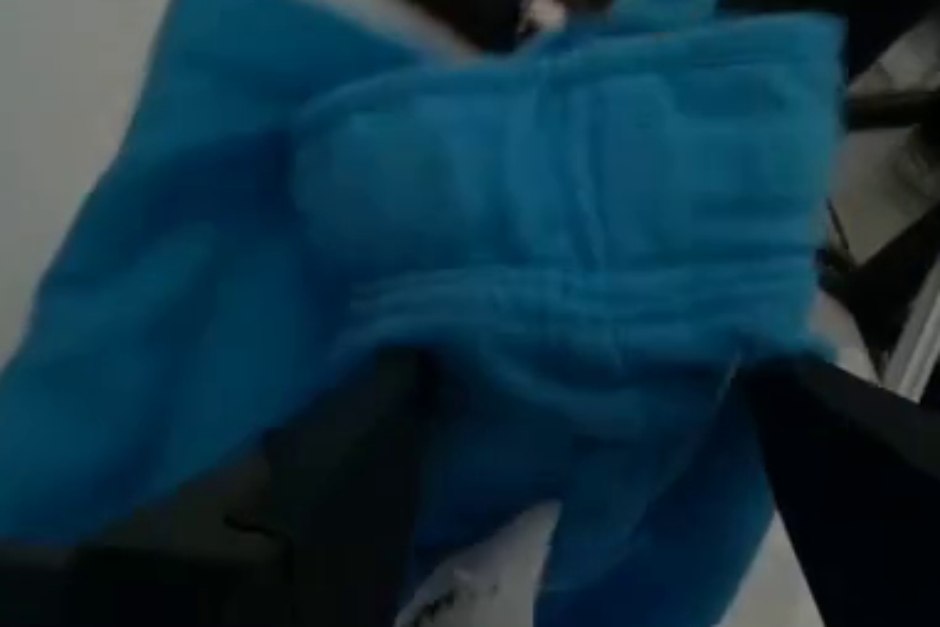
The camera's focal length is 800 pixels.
The sideways correction needed to align the end effector with the blue cloth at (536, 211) is 1.1 cm to the left.
The horizontal and vertical correction to target the white tag at (465, 623) is 2.0 cm to the left and 2.7 cm down.
Relative to where the jaws point in the wrist view, the blue cloth is 2.4 cm up.
